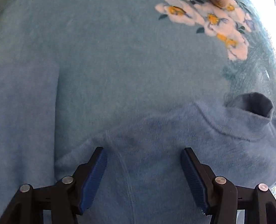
What distance is the light blue fleece garment seen at (139,133) from the camera at? Report lengths in mm. Number only. -> 120
What distance is pixel (174,120) from the camera at? Report lengths in mm. Number only. -> 124
What distance is the sleeve seen at (19,108) from the camera at? Report lengths in mm. Number only. -> 99
What distance is pixel (124,201) from the camera at? Report lengths in mm. Number only. -> 104
What distance is pixel (141,121) from the camera at? Report lengths in mm. Number only. -> 122
What distance is pixel (181,72) from the camera at? Report lengths in mm. Number only. -> 150
